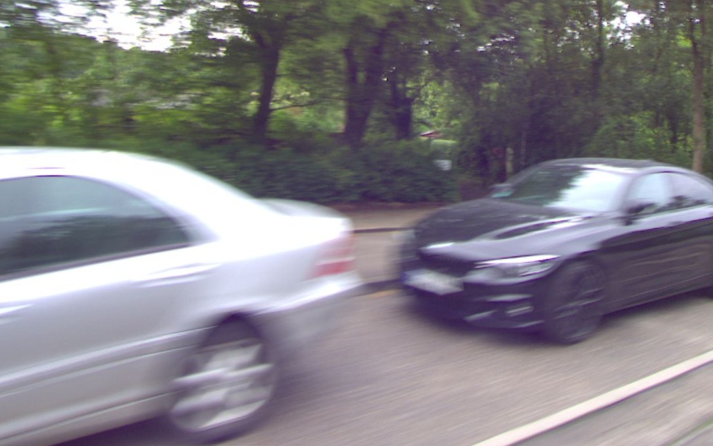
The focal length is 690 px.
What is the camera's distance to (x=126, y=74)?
18.7 m

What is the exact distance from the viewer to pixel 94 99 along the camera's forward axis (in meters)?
15.8

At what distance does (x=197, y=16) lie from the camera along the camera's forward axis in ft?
42.6

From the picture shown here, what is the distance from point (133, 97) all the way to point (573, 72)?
46.8 feet

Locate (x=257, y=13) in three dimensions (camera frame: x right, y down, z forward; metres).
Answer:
(-1.95, -3.96, 13.33)

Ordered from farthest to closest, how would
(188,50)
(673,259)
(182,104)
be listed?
(188,50), (182,104), (673,259)

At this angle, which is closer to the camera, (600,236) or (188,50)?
(600,236)

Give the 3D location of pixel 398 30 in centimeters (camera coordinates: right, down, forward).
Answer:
(88, -382, 1391)

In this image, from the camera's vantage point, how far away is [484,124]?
28314mm

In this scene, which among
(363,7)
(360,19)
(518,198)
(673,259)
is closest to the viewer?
(673,259)

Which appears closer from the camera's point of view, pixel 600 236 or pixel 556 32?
pixel 600 236

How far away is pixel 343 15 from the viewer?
41.6ft

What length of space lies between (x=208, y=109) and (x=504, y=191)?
13.5 metres

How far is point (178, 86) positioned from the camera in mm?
16546

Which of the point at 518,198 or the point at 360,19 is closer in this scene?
the point at 518,198

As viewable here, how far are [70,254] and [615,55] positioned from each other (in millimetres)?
24462

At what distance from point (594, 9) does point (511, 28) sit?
5437 millimetres

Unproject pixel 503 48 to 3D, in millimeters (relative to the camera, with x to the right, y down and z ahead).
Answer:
(3677, -4188, 16631)

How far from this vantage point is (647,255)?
19.8 feet

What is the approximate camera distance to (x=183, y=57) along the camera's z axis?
59.6 feet

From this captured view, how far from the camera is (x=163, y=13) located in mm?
13286

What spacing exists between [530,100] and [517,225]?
23.9 metres

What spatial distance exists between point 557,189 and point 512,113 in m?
23.8
